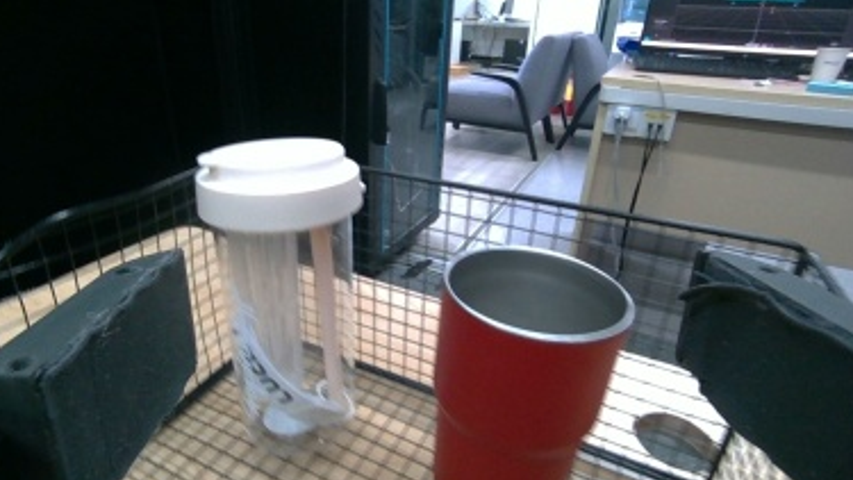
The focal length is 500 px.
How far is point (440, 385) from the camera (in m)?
0.24
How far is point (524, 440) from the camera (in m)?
0.22
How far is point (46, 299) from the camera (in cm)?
47.2
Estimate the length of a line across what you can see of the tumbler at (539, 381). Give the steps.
Real size ≈ 7.7 cm
Endpoints: (434, 372), (606, 387)
Size in the image = √((606 − 434)² + (387 − 372)²) = 173 px
